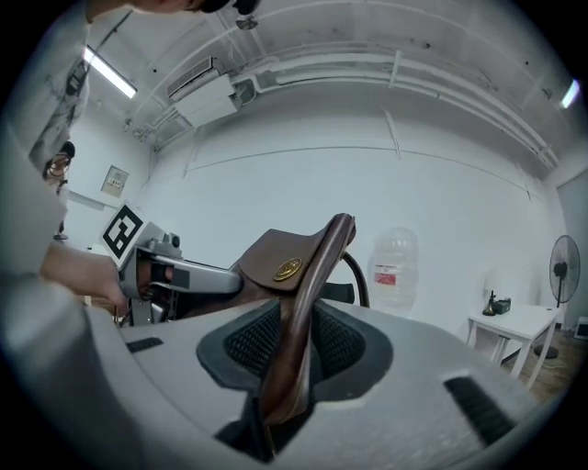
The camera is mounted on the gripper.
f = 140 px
> Tell me the distance from the viewpoint to the spot at pixel <339, 128>. Report lengths in cm. Number only.
115.4
> Depth to the spot at pixel <231, 189>, please. Report lengths in cm. Number only.
129.3
> What depth does the camera see the spot at pixel <253, 158> at? Report lengths in cm. Number only.
131.4
> Between the spot at pixel <267, 194> and the spot at pixel <374, 207>, which is further from where the shot was taken?
spot at pixel <267, 194>
> From the camera, how far is the spot at pixel <422, 232>? Report lengths in cm. Number only.
81.2
